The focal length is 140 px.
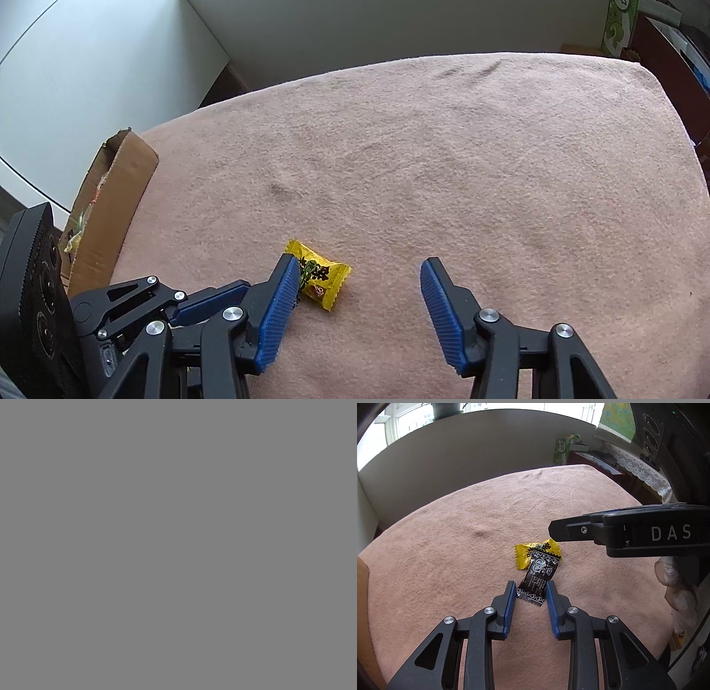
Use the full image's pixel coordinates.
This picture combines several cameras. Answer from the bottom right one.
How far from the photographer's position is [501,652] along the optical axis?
0.290 feet

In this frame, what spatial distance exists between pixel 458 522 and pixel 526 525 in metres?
0.10

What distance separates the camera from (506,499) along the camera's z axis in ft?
0.66

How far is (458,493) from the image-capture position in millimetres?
206

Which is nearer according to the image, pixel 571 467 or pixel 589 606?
pixel 589 606

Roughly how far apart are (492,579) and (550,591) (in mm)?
60

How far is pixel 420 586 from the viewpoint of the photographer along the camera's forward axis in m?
0.11

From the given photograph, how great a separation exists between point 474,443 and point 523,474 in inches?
17.94

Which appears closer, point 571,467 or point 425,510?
point 425,510

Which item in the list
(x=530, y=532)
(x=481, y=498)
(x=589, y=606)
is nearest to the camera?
(x=589, y=606)

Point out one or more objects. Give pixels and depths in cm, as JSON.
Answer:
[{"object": "fuzzy matt pink cloth", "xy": [467, 535], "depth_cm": 15.6}]

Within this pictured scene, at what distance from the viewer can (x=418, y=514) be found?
6.86 inches

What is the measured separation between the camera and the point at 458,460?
1.518 ft

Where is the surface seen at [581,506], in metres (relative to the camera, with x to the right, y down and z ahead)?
(0.085, -0.073, 0.208)

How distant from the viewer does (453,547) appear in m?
0.14

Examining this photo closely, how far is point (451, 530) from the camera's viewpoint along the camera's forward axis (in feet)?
0.52

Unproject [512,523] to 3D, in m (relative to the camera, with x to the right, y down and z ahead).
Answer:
(-0.024, -0.033, 0.171)

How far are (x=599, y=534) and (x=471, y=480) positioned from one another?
71.5 centimetres
